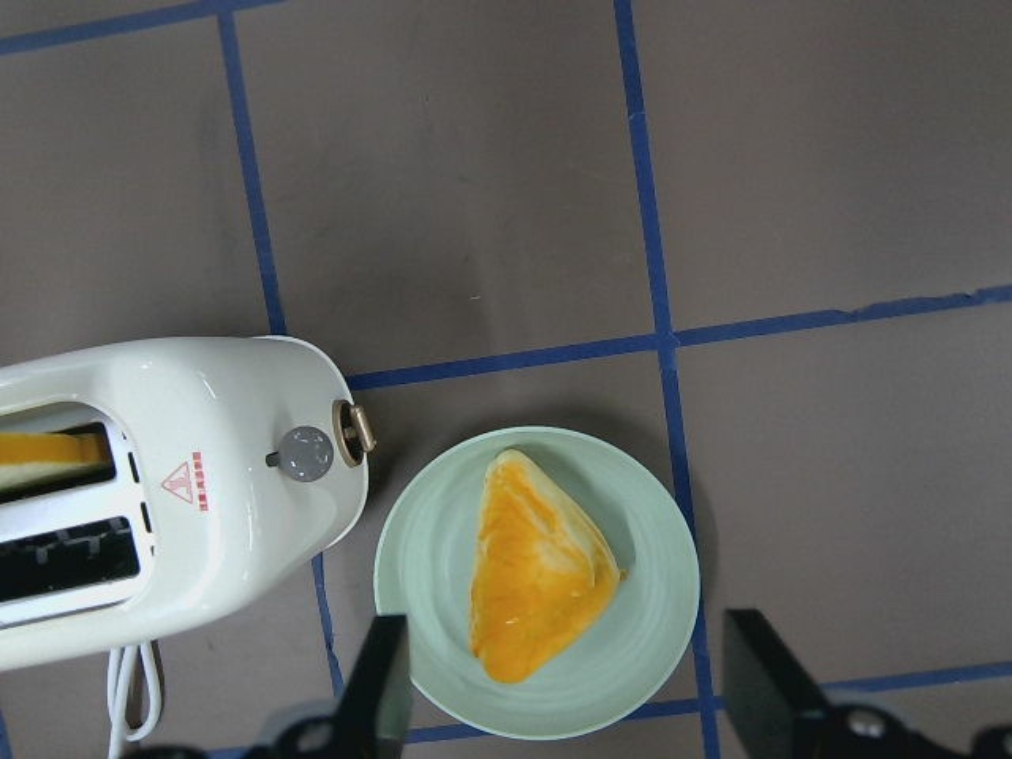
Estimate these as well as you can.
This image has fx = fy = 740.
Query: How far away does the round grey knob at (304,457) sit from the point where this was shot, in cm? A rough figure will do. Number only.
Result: 32
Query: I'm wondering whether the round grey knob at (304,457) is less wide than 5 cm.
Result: yes
